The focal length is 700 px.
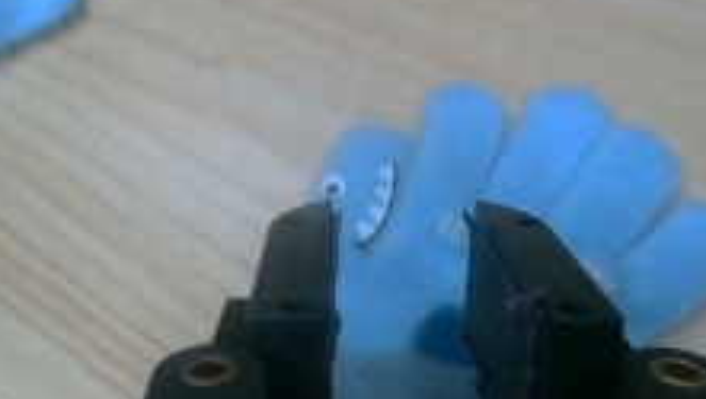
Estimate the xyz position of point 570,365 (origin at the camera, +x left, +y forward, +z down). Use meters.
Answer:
(-0.023, 0.073, 0.017)

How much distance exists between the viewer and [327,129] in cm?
17.7

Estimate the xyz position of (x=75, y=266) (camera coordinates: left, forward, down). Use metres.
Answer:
(0.067, 0.164, 0.016)

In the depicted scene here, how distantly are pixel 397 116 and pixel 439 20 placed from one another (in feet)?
0.111

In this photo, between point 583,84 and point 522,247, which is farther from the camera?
point 583,84

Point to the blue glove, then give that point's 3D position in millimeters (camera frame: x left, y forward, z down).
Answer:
(522,189), at (-37, 153, -2)

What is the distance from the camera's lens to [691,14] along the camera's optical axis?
0.185m

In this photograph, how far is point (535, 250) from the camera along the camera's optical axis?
0.288 feet

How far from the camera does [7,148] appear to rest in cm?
18.4

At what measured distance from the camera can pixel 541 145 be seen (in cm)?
16.0

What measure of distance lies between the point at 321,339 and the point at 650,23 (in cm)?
15.0

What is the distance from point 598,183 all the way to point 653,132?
0.092 feet

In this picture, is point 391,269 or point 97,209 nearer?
point 391,269

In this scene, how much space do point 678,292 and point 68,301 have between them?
0.432ft

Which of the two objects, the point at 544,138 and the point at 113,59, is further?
the point at 113,59

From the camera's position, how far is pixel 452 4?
19.4cm

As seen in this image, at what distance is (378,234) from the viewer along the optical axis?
6.11 inches

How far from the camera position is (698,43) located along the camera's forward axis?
0.592 ft
